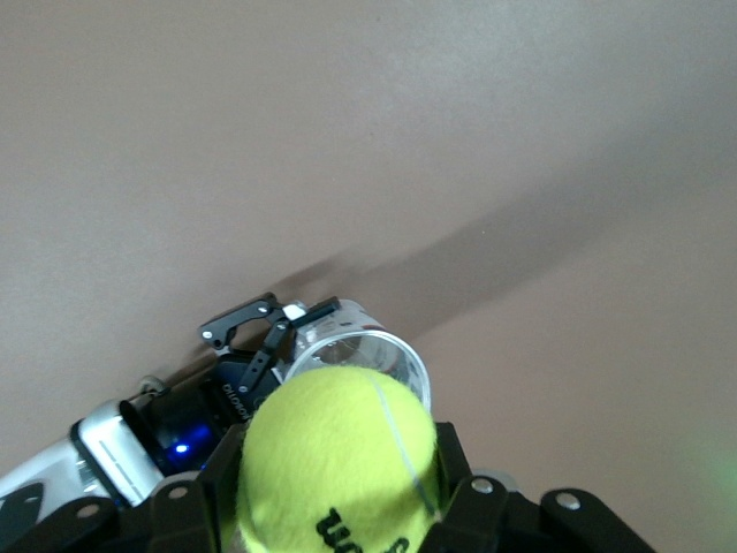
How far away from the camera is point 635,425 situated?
46.9cm

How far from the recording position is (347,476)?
11.5 cm

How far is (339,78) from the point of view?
15.05 inches

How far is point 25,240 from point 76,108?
129 mm

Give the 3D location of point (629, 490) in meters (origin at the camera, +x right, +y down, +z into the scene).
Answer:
(0.285, 0.234, 0.487)

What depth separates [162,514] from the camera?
10.2cm

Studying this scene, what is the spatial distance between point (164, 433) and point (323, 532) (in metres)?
0.22

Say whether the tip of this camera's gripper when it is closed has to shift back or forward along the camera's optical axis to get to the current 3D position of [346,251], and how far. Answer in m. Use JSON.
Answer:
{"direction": "forward", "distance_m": 0.252}

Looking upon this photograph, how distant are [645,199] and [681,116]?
0.08 m

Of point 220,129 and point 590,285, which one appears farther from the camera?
point 590,285

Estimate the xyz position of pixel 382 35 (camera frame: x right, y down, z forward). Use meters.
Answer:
(0.010, -0.206, 0.375)

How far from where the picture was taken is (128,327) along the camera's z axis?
42.3 cm

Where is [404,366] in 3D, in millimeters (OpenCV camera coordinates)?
(22, 58, 293)

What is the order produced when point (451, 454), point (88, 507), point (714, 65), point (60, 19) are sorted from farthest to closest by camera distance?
point (714, 65) → point (60, 19) → point (451, 454) → point (88, 507)

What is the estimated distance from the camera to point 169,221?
15.88 inches

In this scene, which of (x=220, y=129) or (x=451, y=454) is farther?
(x=220, y=129)

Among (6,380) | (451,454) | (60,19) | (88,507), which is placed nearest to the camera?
(88,507)

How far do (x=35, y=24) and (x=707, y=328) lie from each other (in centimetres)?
67.5

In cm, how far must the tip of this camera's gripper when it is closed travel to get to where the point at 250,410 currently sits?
15.7

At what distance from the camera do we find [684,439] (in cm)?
47.5

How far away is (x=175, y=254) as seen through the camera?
0.41 meters

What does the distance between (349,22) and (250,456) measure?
14.26 inches

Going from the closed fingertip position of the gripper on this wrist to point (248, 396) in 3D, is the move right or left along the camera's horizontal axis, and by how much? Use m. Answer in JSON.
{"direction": "left", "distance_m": 0.072}

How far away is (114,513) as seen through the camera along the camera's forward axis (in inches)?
4.11

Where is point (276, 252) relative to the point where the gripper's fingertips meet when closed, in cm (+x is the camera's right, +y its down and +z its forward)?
(-7.7, -8.3, 25.0)

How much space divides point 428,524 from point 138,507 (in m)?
0.08

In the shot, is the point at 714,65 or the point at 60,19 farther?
the point at 714,65
